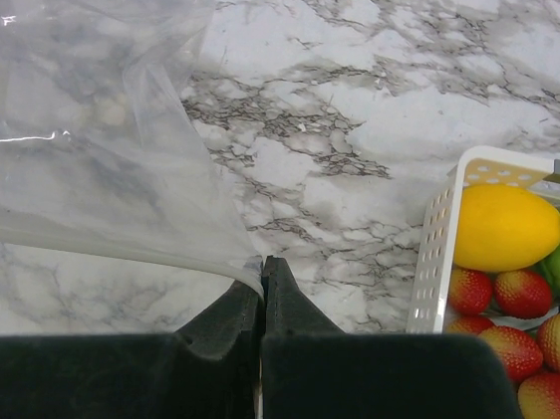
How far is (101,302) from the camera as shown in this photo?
321 millimetres

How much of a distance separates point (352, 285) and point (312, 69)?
0.669 feet

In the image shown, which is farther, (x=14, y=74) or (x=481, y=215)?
(x=14, y=74)

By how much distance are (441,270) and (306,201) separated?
132 millimetres

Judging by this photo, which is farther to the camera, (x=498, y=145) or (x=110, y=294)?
(x=498, y=145)

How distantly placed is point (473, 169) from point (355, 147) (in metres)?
0.11

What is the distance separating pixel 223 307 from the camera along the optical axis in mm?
96

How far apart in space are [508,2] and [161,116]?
36.2 centimetres

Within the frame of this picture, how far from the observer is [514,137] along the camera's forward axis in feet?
1.17

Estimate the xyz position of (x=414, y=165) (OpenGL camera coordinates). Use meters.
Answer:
(0.120, 0.039, -0.349)

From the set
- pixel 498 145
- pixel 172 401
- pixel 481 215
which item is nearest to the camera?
pixel 172 401

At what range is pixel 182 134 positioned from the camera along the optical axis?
35.4 centimetres

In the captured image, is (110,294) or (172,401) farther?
(110,294)

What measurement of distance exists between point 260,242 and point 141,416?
30.4 cm

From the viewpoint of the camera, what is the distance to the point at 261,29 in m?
0.38

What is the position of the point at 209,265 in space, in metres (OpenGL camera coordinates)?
(-0.059, -0.047, -0.327)

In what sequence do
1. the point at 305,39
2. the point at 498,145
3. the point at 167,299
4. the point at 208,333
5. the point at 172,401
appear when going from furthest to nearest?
the point at 305,39, the point at 498,145, the point at 167,299, the point at 208,333, the point at 172,401

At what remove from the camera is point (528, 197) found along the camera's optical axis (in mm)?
265

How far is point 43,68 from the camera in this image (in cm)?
37.1

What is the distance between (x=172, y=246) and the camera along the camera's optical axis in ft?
1.09

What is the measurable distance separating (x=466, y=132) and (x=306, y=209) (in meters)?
0.17

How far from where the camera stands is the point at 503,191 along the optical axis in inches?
10.70

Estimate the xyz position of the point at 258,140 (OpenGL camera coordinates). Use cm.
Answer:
(-1.9, 6.2, -35.4)
